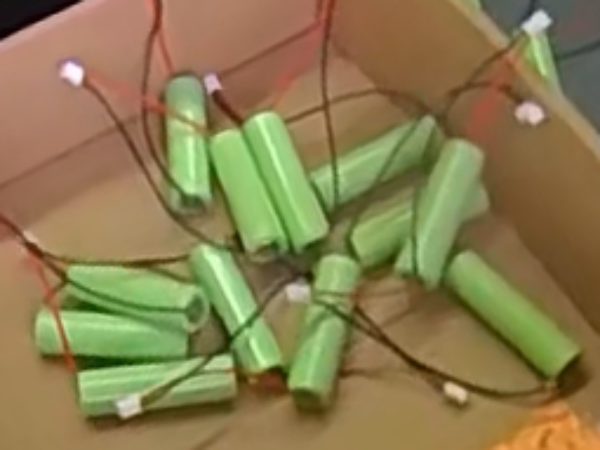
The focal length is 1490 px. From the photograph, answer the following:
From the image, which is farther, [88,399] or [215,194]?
[215,194]

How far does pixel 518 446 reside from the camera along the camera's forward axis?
36.2cm

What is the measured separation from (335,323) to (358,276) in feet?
0.073

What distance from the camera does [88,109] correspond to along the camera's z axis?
0.503 m

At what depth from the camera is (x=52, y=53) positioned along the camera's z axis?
0.478m

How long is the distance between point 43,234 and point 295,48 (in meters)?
0.118

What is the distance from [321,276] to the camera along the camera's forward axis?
479mm

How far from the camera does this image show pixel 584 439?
360 millimetres

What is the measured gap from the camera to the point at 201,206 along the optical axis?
0.502 meters

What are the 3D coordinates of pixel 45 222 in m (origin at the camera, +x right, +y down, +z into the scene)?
(-0.087, -0.001, 0.504)

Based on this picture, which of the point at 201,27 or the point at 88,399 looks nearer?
the point at 88,399

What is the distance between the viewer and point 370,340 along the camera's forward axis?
47.7 centimetres

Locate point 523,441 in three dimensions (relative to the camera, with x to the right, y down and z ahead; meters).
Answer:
(0.053, 0.052, 0.363)

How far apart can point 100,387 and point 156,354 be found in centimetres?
2.0

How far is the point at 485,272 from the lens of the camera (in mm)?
486

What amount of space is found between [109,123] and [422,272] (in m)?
0.122

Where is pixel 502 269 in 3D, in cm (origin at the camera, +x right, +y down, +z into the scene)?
(6.5, 1.4, 49.0)

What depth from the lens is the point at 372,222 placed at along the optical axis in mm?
491

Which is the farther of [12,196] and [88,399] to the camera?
[12,196]

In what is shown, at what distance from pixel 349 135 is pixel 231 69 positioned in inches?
2.04

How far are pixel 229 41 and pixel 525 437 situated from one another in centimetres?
21.1
